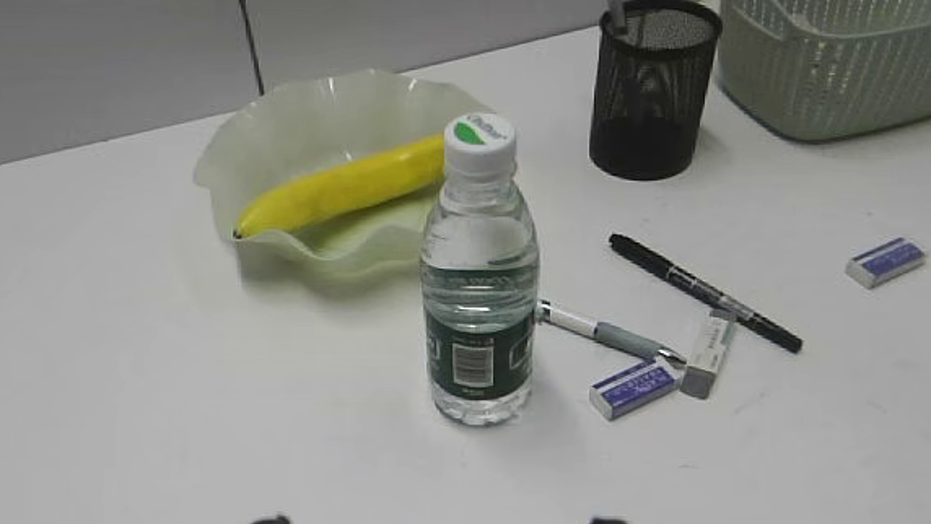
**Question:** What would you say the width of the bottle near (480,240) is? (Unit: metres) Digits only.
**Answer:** 0.055

